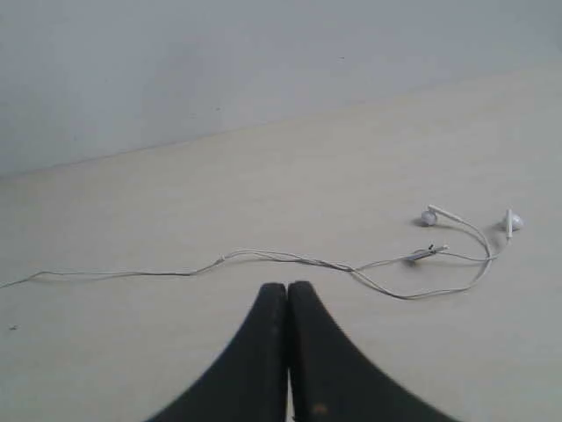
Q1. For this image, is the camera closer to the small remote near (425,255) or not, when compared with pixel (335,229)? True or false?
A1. True.

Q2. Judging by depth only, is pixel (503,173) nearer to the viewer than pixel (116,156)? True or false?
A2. True.

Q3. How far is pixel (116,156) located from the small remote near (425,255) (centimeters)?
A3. Around 54.8 centimetres.

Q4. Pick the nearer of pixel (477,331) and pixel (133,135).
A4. Pixel (477,331).

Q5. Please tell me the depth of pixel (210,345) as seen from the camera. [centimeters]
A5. Roughly 35.0 centimetres from the viewpoint.

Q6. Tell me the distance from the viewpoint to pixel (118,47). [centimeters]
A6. Looks like 64.3 centimetres.

